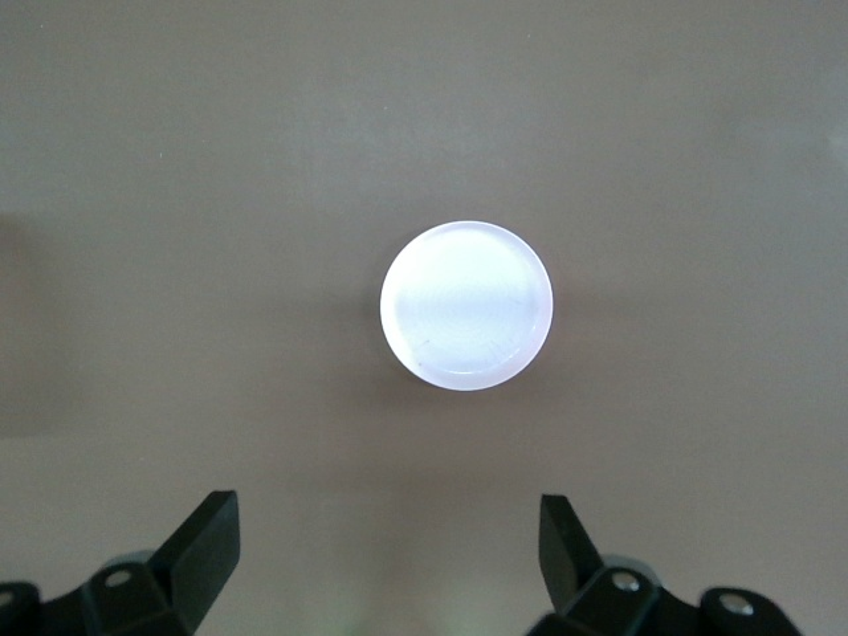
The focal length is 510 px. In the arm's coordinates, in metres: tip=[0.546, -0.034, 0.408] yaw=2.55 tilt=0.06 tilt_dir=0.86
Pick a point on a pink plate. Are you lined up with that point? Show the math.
Pink plate: pixel (467, 305)
Where the gripper would land: (416, 308)
Gap right in the image ≈ 0.055 m
Gap up in the image ≈ 0.002 m
Image right, in the arm's axes = (cos(yaw), sin(yaw)) = (cos(2.55), sin(2.55)) = (-0.830, 0.558)
Image up, in the arm's axes = (-sin(yaw), cos(yaw)) = (-0.558, -0.830)
Move = gap right × image right + gap up × image up = 0.055 × (-0.830, 0.558) + 0.002 × (-0.558, -0.830) = (-0.047, 0.029) m
Goal = tip + move = (0.546, -0.034) + (-0.047, 0.029) = (0.499, -0.005) m
Distance to move = √((-0.047)² + 0.029²) = 0.055 m
Lined up (within 0.02 m)? 0.055 ≥ 0.02, so no
